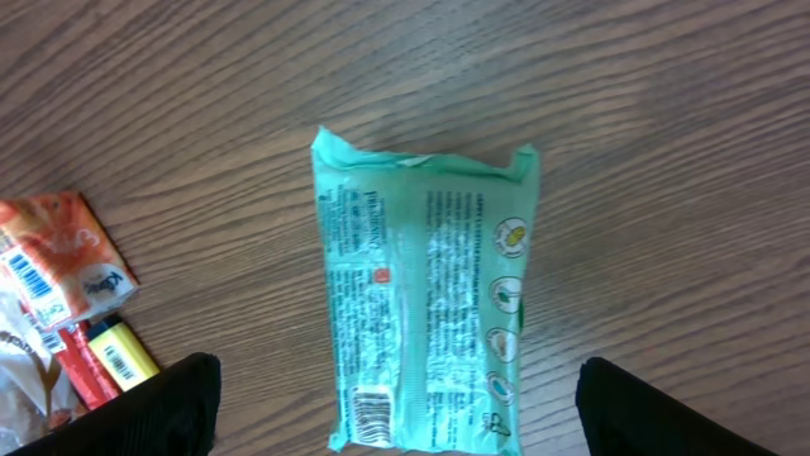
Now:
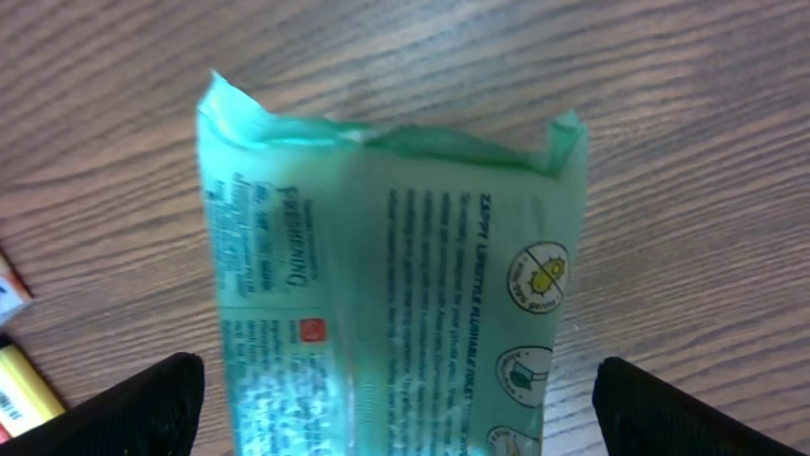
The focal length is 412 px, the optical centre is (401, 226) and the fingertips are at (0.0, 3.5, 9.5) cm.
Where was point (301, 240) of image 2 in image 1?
[377, 221]
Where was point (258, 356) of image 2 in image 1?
[350, 292]
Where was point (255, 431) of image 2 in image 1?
[346, 339]
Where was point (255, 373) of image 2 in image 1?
[347, 302]
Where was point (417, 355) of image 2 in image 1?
[444, 287]
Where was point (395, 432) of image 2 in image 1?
[431, 337]
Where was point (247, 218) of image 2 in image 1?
[346, 210]
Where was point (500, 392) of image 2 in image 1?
[493, 306]
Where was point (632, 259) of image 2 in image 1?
[600, 241]
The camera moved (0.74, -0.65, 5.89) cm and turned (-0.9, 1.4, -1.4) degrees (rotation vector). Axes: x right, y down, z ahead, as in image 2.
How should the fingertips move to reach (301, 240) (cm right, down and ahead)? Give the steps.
Same point in image 1: (377, 221)
Lens distortion: small
Without the rotation = (377, 221) rotated by (0.9, -1.4, 1.4) degrees = (367, 214)
Disparity in x = 367 − 301 = 66 px
Pixels from centre = 367 − 401 = -34 px
Depth = (focal length × move right − pixels from centre × move ahead) ÷ disparity = (412 × 0.74 − (-34) × 5.89) ÷ 66 = (304.88 − (-200.26)) ÷ 66 = 505.14 ÷ 66 = 7.7 cm
Right of the camera = (x − centre x) × depth ÷ focal length = (301 − 401) × 7.7 ÷ 412 = -1.9 cm
Down from the camera = (y − centre y) × depth ÷ focal length = (240 − 226) × 7.7 ÷ 412 = 0.3 cm
Offset = (right, down, depth) − fingertips = (-1.9, 0.3, 7.7) − (0.0, 3.5, 9.5) = (-1.9, -3.2, -1.8) cm
Between the fingers? no
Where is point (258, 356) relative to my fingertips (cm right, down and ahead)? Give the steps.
Same point in image 1: (350, 292)
Lens distortion: small
Without the rotation = (350, 292) rotated by (0.9, -1.4, 1.4) degrees = (338, 284)
Disparity in x = 338 − 258 = 80 px
Pixels from centre = 338 − 401 = -63 px
Depth = (focal length × move right − pixels from centre × move ahead) ÷ disparity = (412 × 0.74 − (-63) × 5.89) ÷ 80 = (304.88 − (-371.07)) ÷ 80 = 675.95 ÷ 80 = 8.4 cm
Right of the camera = (x − centre x) × depth ÷ focal length = (258 − 401) × 8.4 ÷ 412 = -2.9 cm
Down from the camera = (y − centre y) × depth ÷ focal length = (356 − 226) × 8.4 ÷ 412 = 2.7 cm
Offset = (right, down, depth) − fingertips = (-2.9, 2.7, 8.4) − (0.0, 3.5, 9.5) = (-2.9, -0.8, -1.1) cm
Between the fingers? maybe
